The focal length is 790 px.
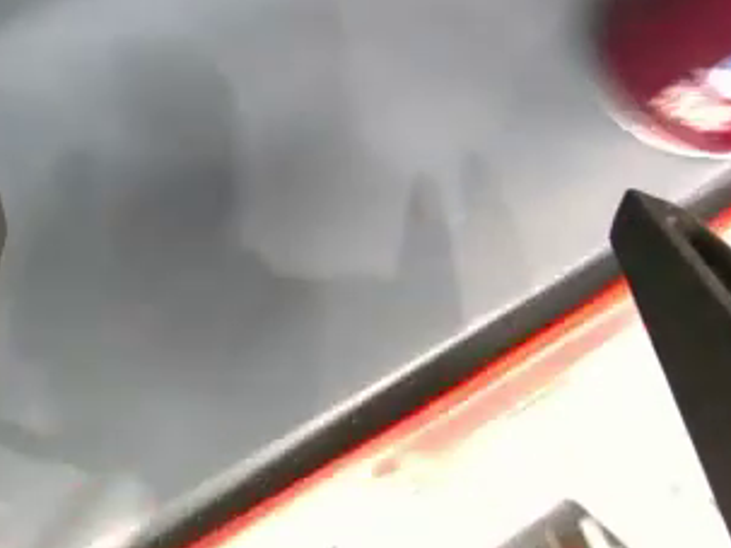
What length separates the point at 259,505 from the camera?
0.195 m

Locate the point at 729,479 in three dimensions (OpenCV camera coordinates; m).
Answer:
(0.044, 0.025, 0.104)

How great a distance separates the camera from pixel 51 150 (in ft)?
0.658

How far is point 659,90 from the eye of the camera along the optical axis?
0.718 ft

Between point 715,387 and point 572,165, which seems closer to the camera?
point 715,387

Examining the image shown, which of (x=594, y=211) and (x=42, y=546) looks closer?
(x=42, y=546)

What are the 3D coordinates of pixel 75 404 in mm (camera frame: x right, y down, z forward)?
(-71, 32, 188)

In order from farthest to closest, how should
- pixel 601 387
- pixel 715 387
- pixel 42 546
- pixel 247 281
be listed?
pixel 601 387 → pixel 247 281 → pixel 42 546 → pixel 715 387

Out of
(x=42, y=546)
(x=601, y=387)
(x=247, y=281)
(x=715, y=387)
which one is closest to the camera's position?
(x=715, y=387)

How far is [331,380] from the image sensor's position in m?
0.201

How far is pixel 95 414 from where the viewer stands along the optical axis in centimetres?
18.8

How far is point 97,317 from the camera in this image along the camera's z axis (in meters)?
0.193

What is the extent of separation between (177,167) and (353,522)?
0.336ft

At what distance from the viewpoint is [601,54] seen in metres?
0.236

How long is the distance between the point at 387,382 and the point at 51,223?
0.314ft

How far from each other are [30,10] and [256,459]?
137 mm

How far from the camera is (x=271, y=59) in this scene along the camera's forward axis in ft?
0.715

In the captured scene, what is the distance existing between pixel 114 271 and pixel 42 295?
0.063 ft

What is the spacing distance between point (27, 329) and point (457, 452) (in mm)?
115

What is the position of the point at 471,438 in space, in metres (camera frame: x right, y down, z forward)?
(0.026, 0.043, 0.213)

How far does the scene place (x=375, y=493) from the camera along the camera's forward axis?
0.205 m

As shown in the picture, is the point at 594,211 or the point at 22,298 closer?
the point at 22,298
